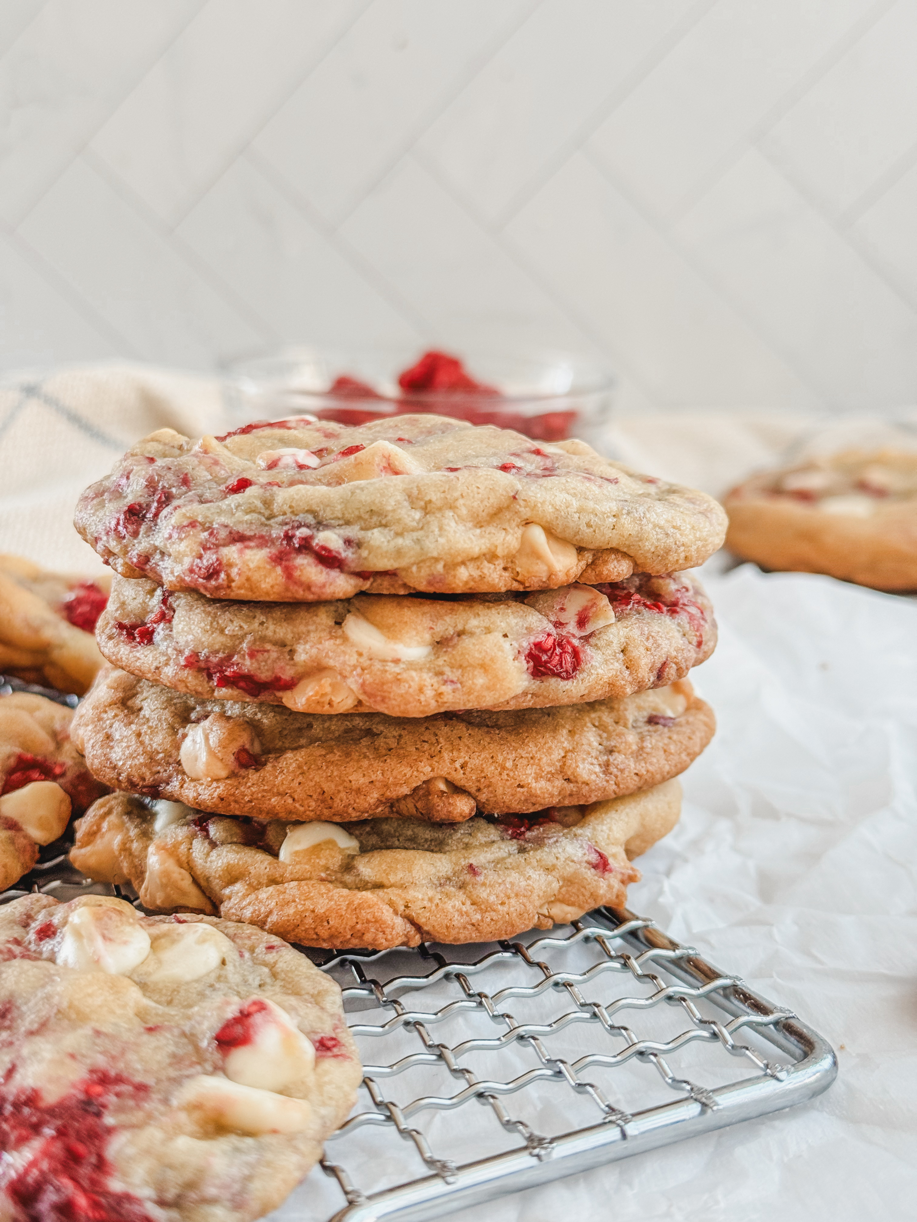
Question: distance camera the bottom cookie in stack at pixel (379, 869)
Answer: Maybe 9.6 in.

Question: What is the distance between the camera and the white chocolate chip at pixel (242, 1107)?
Answer: I'd estimate 7.8 in.

Question: distance from camera to the glass bowl of raspberries at pixel (428, 388)?
Answer: Around 15.8 in.

